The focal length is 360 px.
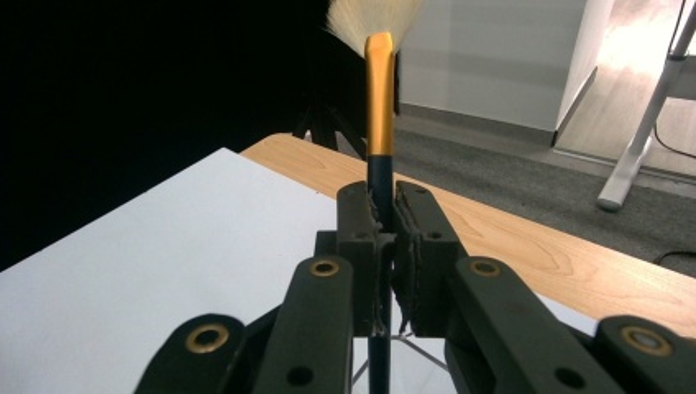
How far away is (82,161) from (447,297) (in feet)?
3.266

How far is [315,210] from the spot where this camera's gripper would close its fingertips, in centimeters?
28.0

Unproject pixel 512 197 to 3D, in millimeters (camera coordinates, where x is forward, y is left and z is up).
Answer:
(1337, -622, -5)

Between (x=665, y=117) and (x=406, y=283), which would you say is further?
(x=665, y=117)

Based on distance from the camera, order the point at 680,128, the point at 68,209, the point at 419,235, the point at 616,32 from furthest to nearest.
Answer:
1. the point at 616,32
2. the point at 680,128
3. the point at 68,209
4. the point at 419,235

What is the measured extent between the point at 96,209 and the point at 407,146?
124.2 cm

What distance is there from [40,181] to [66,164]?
2.35 inches

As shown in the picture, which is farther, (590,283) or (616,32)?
(616,32)

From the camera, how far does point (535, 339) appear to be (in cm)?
5.2

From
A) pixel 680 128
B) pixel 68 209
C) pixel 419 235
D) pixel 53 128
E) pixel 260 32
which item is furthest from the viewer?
pixel 680 128

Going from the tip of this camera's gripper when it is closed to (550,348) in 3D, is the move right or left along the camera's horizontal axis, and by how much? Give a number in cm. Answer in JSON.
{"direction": "right", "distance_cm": 2.0}

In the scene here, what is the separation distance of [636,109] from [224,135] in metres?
1.865

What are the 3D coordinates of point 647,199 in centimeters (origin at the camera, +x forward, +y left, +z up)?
(124.5, -105.6, -1.0)

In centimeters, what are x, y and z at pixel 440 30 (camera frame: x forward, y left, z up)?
(154.4, -40.5, 72.2)

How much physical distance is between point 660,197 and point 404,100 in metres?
1.134

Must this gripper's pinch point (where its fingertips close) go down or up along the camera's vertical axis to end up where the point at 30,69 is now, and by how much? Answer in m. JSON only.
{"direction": "up", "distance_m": 0.260}

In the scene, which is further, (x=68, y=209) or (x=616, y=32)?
(x=616, y=32)

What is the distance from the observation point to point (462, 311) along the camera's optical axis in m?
0.065

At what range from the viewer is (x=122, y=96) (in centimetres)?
85.1

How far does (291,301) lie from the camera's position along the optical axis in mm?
61

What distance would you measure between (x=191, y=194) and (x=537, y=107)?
58.52 inches

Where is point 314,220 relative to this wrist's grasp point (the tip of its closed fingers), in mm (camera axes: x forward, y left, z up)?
(265, 44, -19)

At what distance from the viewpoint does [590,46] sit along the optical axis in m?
1.543

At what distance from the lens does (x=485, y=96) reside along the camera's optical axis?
5.230 ft

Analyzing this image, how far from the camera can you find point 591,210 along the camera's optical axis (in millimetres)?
1238

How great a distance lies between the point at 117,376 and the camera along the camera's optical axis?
0.879 ft

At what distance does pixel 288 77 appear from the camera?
4.091 ft
